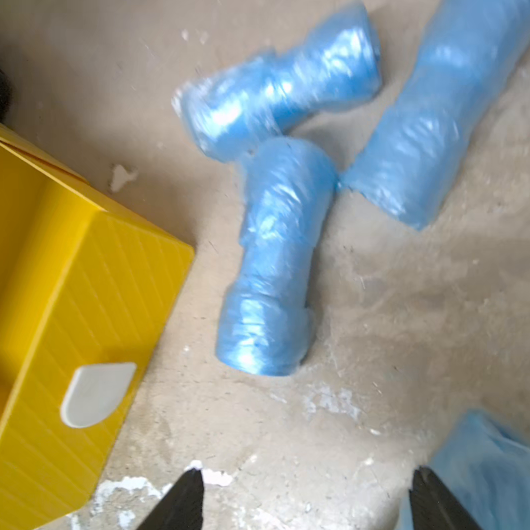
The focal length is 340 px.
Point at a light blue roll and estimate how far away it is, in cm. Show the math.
Pixel: (238, 108)
Edges: (190, 134), (378, 42)
Apparent span = √((378 - 190)² + (134 - 42)²) = 209 px
Actual span ≈ 10.3 cm
Distance = focal length × actual span / apparent span = 340 × 10.3 / 209 = 16.8 cm
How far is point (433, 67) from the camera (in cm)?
13.4
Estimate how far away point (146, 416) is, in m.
0.218
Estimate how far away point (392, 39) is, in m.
0.179
